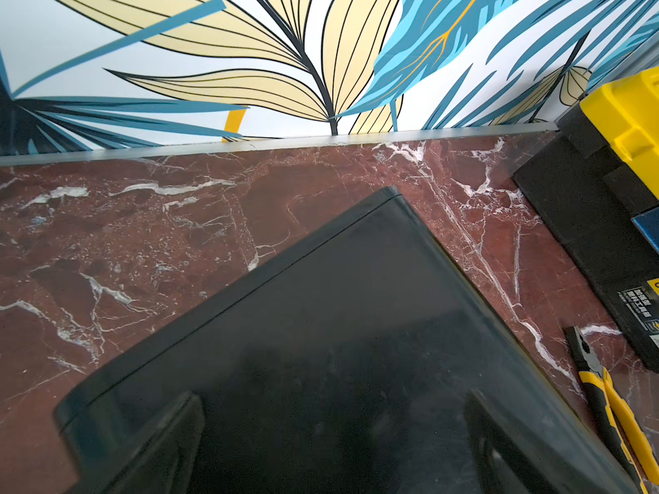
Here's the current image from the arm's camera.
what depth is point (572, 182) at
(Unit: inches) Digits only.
15.1
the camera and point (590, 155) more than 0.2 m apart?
yes
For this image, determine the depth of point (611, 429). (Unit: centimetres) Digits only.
32.3
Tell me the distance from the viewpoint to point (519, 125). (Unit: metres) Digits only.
0.548
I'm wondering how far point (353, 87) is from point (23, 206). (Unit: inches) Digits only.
15.4
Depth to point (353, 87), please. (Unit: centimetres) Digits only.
37.3
